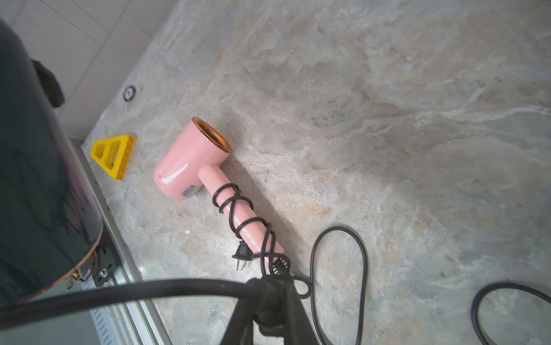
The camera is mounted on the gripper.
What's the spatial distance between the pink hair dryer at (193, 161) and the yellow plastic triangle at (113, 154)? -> roughly 0.309 metres
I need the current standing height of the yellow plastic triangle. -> roughly 0.016 metres
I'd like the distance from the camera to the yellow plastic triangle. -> roughly 0.459 metres
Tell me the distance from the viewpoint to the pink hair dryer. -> roughly 0.289 metres
